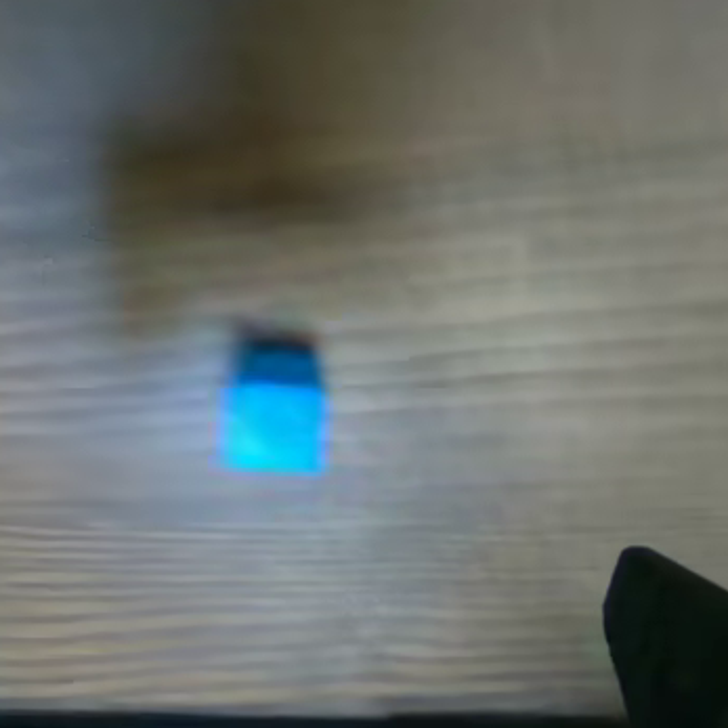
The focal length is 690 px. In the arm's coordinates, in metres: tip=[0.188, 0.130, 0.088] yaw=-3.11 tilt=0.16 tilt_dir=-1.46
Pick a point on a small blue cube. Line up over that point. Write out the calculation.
Small blue cube: at (275, 414)
Going straight down, the gripper lands at: (282, 382)
Error right in the picture ≈ -0.001 m
Error up in the picture ≈ -0.008 m
Picture right, in the arm's axes = (cos(yaw), sin(yaw)) = (cos(-3.11), sin(-3.11)) = (-1.000, -0.032)
Picture up, in the arm's axes = (-sin(yaw), cos(yaw)) = (0.032, -1.000)
Move = error right * picture right + error up * picture up = -0.001 * (-1.000, -0.032) + (-0.008) * (0.032, -1.000) = (0.001, 0.008) m
Target = tip + move = (0.188, 0.130) + (0.001, 0.008) = (0.189, 0.138) m
Distance to move = sqrt(0.001^2 + 0.008^2) = 0.008 m
Lined up before the move (within 0.02 m)? 0.008 < 0.02, so yes
